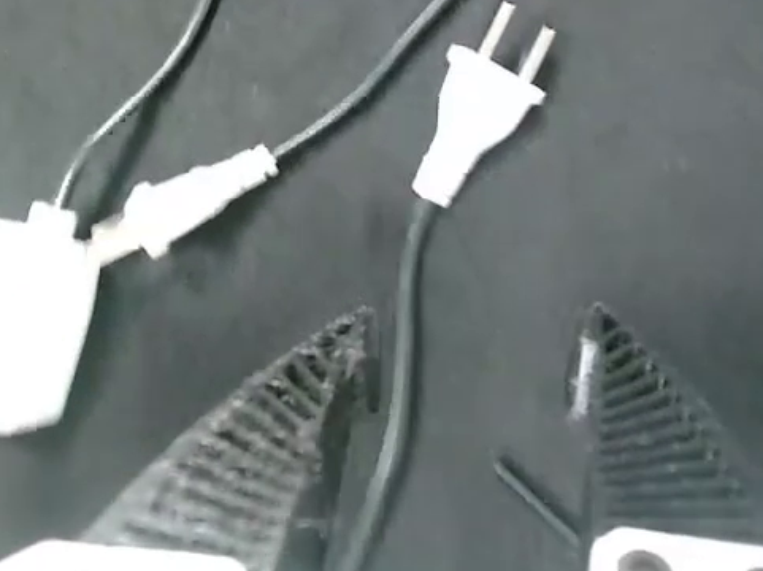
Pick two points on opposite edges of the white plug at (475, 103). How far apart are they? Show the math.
Real size ≈ 2.3 cm
Edges: (446, 78), (509, 133)
Size in the image = sqrt((509 - 446)^2 + (133 - 78)^2) = 84 px
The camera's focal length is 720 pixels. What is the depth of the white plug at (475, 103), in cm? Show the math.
Distance = focal length * real size / size in the image = 720 * 2.3 / 84 = 19.7 cm
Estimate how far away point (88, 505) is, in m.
0.197
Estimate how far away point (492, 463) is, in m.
0.185
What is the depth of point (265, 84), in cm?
19.9
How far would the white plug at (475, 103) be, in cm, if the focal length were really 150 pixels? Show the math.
Distance = focal length * real size / size in the image = 150 * 2.3 / 84 = 4.1 cm
